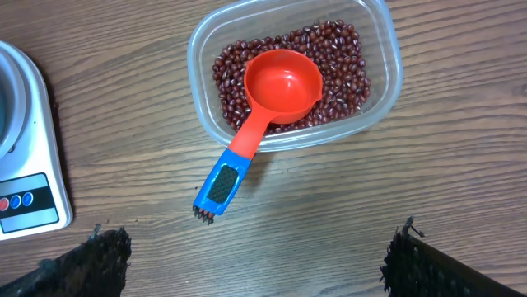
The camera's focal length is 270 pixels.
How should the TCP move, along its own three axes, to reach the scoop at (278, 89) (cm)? 1.5 right, 1.9 up, 16.7 forward
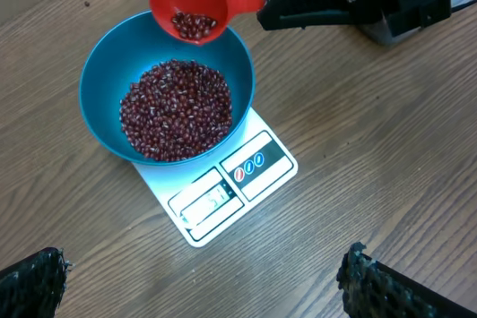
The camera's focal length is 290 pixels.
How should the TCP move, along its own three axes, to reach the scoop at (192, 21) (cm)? 1.2 left, 7.1 up, 19.5 forward
